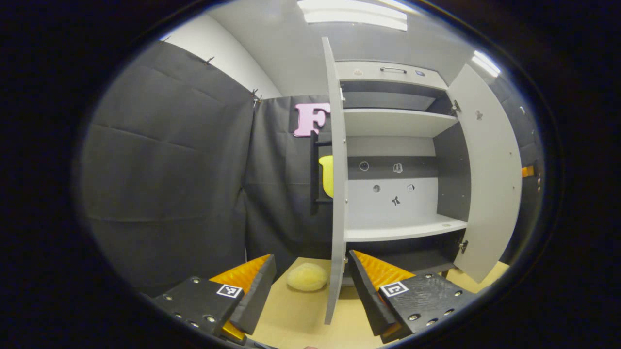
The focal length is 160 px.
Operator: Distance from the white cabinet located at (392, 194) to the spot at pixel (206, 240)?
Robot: 1.001 metres
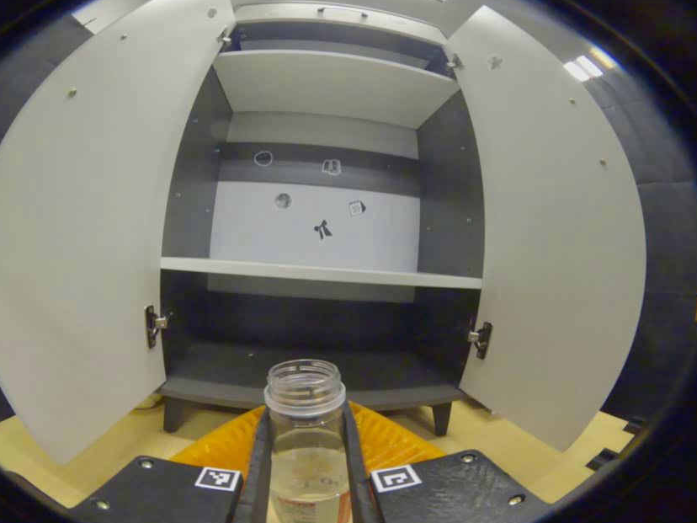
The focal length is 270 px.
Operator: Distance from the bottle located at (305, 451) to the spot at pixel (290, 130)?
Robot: 0.713 metres
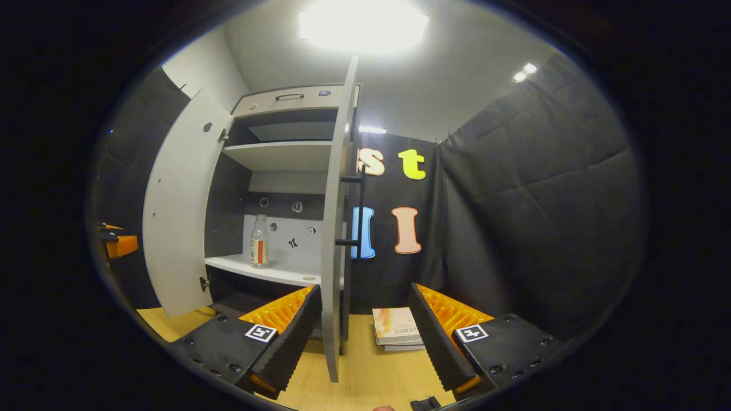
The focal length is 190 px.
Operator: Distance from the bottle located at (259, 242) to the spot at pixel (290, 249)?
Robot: 0.231 metres
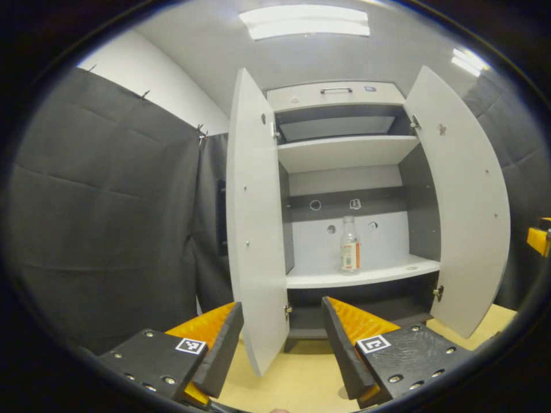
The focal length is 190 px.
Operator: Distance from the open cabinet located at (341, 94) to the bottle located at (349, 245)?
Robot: 0.587 metres
